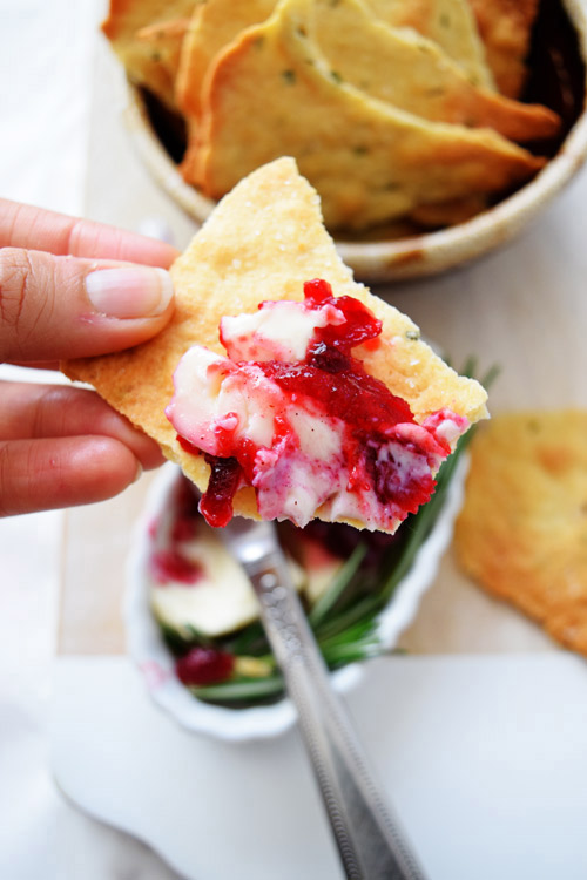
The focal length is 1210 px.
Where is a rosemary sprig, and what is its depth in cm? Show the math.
Location: (338, 602)
Opposite edges: (218, 703), (498, 370)
Apparent size = √((498 - 218)² + (703 - 370)²) = 435 px
Physical size ≈ 10.1 cm
Depth = focal length × physical size / apparent size = 1210 × 10.1 / 435 = 28.1 cm
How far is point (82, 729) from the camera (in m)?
0.291
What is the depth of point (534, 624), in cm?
29.1
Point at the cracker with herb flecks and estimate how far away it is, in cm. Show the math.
Location: (245, 278)
Opposite edges: (62, 366), (400, 313)
Apparent size = √((400 - 62)² + (366 - 313)²) = 342 px
Physical size ≈ 6.3 cm
Depth = focal length × physical size / apparent size = 1210 × 6.3 / 342 = 22.3 cm
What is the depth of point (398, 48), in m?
0.260
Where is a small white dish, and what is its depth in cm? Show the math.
Location: (283, 709)
Opposite edges: (133, 660), (433, 575)
Apparent size = √((433 - 133)² + (660 - 575)²) = 312 px
Physical size ≈ 7.1 cm
Depth = focal length × physical size / apparent size = 1210 × 7.1 / 312 = 27.5 cm
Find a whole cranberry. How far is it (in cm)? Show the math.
Location: (204, 667)
Opposite edges: (175, 669), (234, 663)
Apparent size = √((234 - 175)² + (669 - 663)²) = 59 px
Physical size ≈ 1.3 cm
Depth = focal length × physical size / apparent size = 1210 × 1.3 / 59 = 26.7 cm
